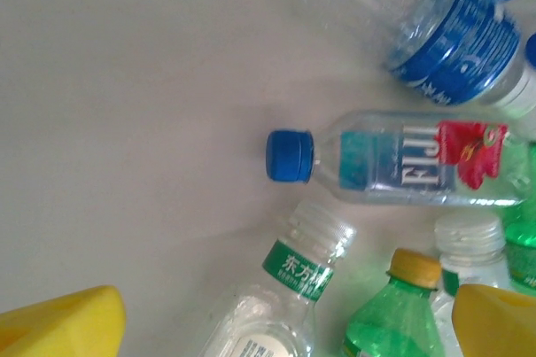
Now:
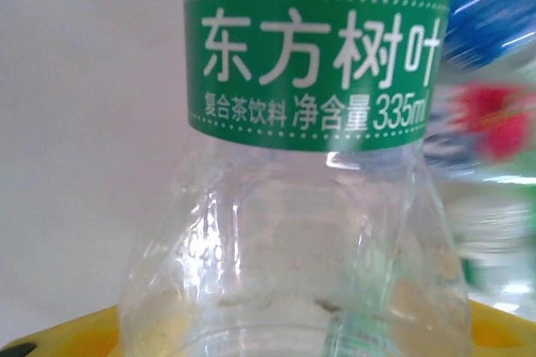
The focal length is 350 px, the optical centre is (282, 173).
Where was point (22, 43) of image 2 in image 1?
[41, 84]
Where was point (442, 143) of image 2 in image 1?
[429, 172]
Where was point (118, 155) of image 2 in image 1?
[132, 186]
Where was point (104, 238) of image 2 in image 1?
[119, 265]
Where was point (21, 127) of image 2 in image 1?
[39, 162]
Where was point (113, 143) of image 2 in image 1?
[128, 175]
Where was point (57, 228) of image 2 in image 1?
[73, 257]
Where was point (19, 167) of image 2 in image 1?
[37, 201]
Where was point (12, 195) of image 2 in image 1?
[29, 227]
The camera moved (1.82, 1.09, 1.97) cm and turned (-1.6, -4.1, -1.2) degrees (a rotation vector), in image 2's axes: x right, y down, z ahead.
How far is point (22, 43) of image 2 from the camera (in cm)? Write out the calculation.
Same point in image 1: (41, 84)
Lens distortion: small
Without the rotation = (41, 84) rotated by (1.6, 4.1, 1.2) degrees = (77, 73)
Shift in x = 77 - 22 = 55 px
Pixels from centre = 77 - 282 = -205 px
Depth = (focal length * move right - pixels from centre * move ahead) / shift = (350 * 1.82 - (-205) * 1.97) / 55 = (637 - (-403.85)) / 55 = 1040.85 / 55 = 18.9 cm
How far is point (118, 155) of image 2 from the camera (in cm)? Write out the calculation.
Same point in image 1: (132, 186)
Lens distortion: small
Without the rotation = (132, 186) rotated by (1.6, 4.1, 1.2) degrees = (161, 173)
Shift in x = 161 - 118 = 43 px
Pixels from centre = 161 - 282 = -121 px
Depth = (focal length * move right - pixels from centre * move ahead) / shift = (350 * 1.82 - (-121) * 1.97) / 43 = (637 - (-238.37)) / 43 = 875.37 / 43 = 20.4 cm
